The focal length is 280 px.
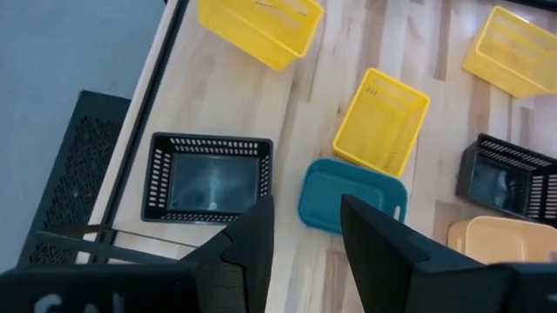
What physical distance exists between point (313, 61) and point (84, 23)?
1.476 metres

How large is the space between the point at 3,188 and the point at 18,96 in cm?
42.9

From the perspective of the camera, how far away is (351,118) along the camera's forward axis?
0.496 metres

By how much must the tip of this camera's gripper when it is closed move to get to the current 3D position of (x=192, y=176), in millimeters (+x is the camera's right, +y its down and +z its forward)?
(-139, 7, 301)

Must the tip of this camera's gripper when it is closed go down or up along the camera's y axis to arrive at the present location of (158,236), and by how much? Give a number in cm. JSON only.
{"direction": "down", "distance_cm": 8.7}

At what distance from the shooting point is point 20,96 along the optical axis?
4.295ft

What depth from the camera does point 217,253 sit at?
6.2 centimetres

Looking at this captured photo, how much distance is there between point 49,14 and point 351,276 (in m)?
1.848

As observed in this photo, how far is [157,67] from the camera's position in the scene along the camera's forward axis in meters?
0.470

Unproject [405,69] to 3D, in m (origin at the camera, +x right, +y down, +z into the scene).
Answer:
(0.234, -0.169, 0.531)

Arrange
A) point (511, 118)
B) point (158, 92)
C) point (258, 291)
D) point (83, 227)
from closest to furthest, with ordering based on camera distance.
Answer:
point (258, 291)
point (83, 227)
point (158, 92)
point (511, 118)

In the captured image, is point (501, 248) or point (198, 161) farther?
point (501, 248)

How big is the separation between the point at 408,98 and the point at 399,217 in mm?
204

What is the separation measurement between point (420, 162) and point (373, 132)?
0.097 meters

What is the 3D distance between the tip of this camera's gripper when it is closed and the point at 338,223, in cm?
36.5

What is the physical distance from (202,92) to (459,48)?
0.505 metres

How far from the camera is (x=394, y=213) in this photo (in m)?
0.438

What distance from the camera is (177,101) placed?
0.431m

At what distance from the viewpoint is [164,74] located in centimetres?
44.0

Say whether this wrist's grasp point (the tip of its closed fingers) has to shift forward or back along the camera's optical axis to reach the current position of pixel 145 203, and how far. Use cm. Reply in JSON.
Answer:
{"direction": "forward", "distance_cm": 23.3}

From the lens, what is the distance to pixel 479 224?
466 mm

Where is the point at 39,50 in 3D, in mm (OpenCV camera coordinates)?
(-1181, -531, 1363)

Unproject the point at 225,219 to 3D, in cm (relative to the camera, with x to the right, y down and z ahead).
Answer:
(-7.6, 8.3, 38.9)

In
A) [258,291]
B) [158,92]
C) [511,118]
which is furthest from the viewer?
[511,118]

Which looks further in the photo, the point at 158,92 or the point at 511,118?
the point at 511,118

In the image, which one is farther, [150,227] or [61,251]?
[61,251]

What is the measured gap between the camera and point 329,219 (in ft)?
1.495
